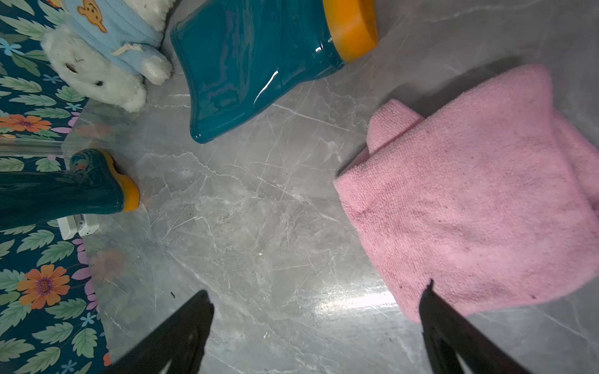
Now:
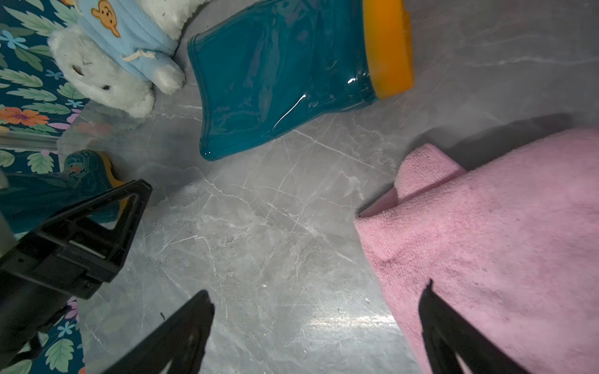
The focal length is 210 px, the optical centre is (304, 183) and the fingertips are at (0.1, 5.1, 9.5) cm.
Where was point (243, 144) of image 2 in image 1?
[229, 122]
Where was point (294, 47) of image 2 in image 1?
[266, 23]
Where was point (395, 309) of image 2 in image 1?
[372, 255]
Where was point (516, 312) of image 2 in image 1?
[475, 242]
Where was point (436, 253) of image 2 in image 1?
[403, 198]
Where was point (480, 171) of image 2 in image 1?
[435, 115]
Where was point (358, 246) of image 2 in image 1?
[339, 205]
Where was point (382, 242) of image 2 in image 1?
[356, 194]
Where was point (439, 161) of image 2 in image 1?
[401, 113]
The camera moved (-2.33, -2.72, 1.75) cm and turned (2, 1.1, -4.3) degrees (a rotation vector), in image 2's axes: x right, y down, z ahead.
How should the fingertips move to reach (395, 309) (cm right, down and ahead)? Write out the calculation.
Same point in image 1: (372, 255)
Lens distortion: small, but non-square pixels can throw off triangulation
Depth ≈ 18.6 cm
Right of the camera ≈ 8.0 cm
Down from the camera ≈ 10.4 cm
From the fingertips = (right, down, depth) - fingertips = (8.0, 10.4, 18.6) - (0.1, 5.1, 9.5) = (7.9, 5.3, 9.1) cm
Between the fingers? no
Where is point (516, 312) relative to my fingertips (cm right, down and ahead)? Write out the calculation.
Same point in image 1: (475, 242)
Lens distortion: small
Corrected for the turn = (475, 242) rotated by (-2, -1.1, 4.3) degrees = (465, 262)
Disparity in x = 465 - 516 = -51 px
Pixels from centre = 465 - 304 = 161 px
Depth = (focal length · move right - pixels from centre · move ahead) / disparity = (210 · (-2.33) - 161 · 1.75) / (-51) = (-489.3 - 281.75) / (-51) = -771.05 / (-51) = 15.1 cm
Right of the camera ≈ 15.2 cm
Down from the camera ≈ 8.7 cm
From the fingertips = (right, down, depth) - fingertips = (15.2, 8.7, 15.1) - (0.1, 5.1, 9.5) = (15.1, 3.6, 5.6) cm
Between the fingers? no
